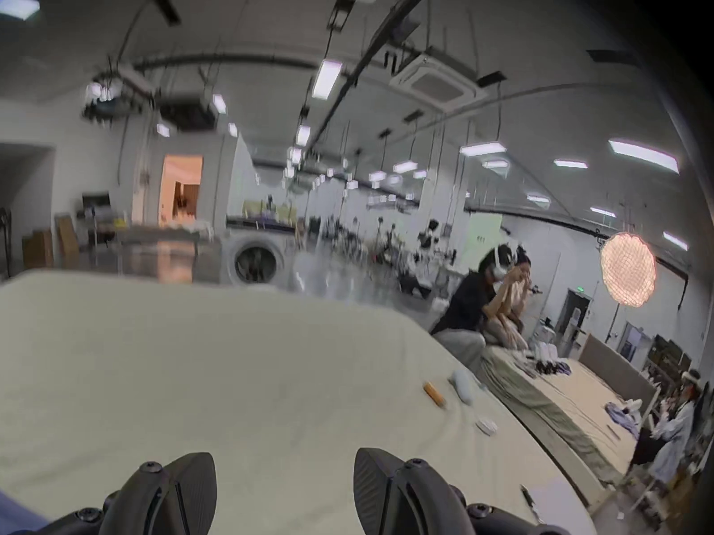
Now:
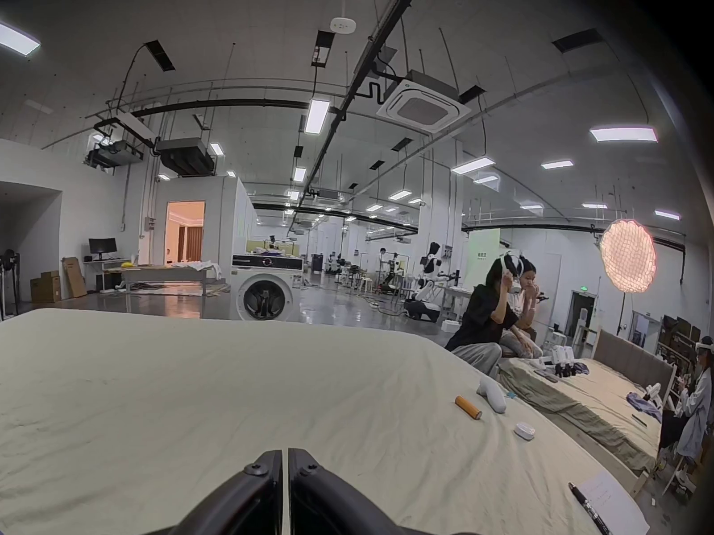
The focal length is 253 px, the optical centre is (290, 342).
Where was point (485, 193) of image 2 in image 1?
[492, 178]
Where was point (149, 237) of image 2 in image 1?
[144, 193]
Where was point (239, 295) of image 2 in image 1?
[231, 259]
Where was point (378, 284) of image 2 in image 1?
[374, 254]
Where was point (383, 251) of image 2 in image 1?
[381, 221]
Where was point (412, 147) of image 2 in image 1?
[423, 121]
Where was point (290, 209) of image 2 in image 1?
[291, 170]
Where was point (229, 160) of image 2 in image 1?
[231, 117]
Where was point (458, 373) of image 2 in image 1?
[433, 359]
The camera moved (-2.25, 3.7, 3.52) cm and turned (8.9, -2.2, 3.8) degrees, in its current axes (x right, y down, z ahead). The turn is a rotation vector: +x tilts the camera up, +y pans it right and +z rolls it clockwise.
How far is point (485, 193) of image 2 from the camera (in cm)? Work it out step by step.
Same point in image 1: (492, 178)
Lens distortion: too large to triangulate
Depth by eye ~ 693.4 cm
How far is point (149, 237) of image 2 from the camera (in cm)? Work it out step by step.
Same point in image 1: (144, 193)
Lens distortion: too large to triangulate
Depth by eye ~ 582.4 cm
